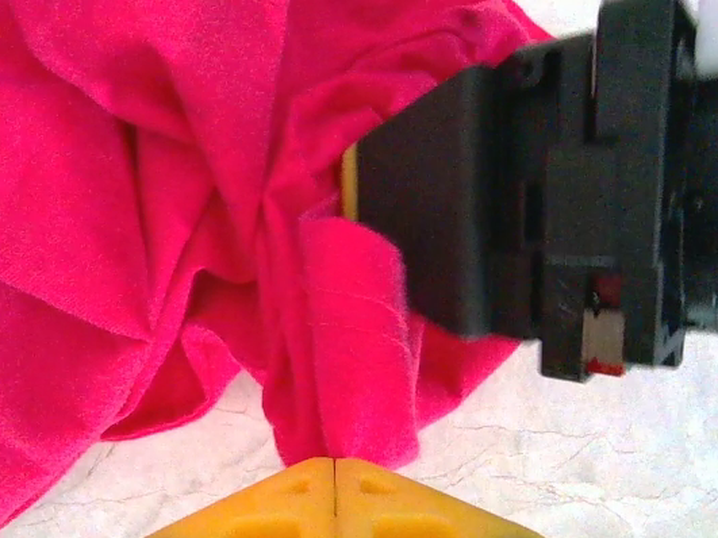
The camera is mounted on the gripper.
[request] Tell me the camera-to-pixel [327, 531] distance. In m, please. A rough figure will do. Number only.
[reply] 0.07
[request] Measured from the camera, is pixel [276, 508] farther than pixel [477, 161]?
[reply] No
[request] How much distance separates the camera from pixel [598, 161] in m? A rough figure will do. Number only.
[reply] 0.09
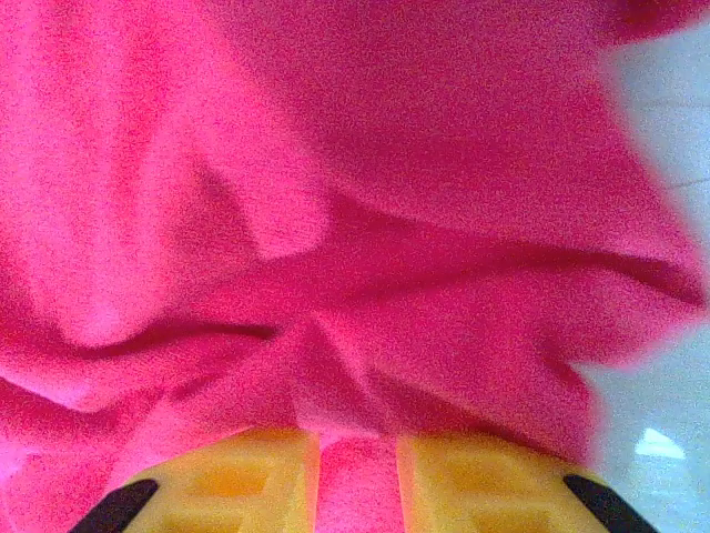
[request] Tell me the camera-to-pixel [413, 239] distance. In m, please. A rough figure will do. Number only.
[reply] 0.08
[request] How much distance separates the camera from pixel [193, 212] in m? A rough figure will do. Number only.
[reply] 0.08
